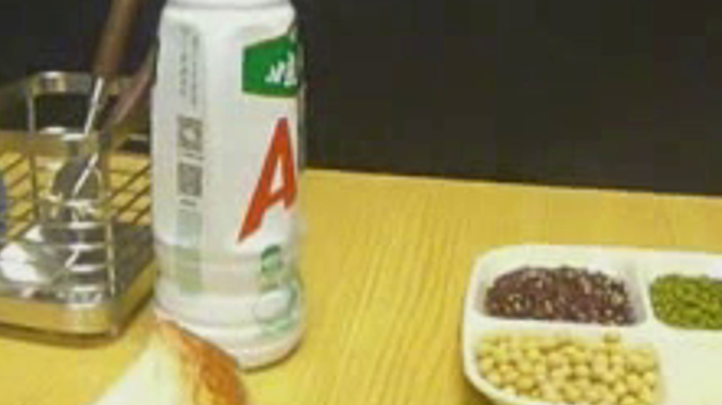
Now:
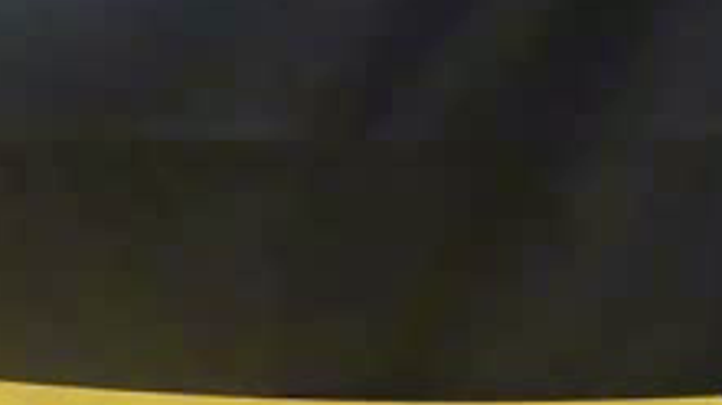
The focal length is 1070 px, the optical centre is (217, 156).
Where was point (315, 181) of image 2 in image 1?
out of view
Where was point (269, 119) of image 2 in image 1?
out of view
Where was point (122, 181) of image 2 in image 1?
out of view
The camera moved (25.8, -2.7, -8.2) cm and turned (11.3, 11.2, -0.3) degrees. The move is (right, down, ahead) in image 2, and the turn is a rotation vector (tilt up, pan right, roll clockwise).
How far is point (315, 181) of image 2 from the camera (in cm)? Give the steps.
Match in image 1: out of view, so can't triangulate
Estimated depth ≈ 68.7 cm
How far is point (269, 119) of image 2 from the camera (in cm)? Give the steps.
Match in image 1: out of view, so can't triangulate
Estimated depth ≈ 68.4 cm
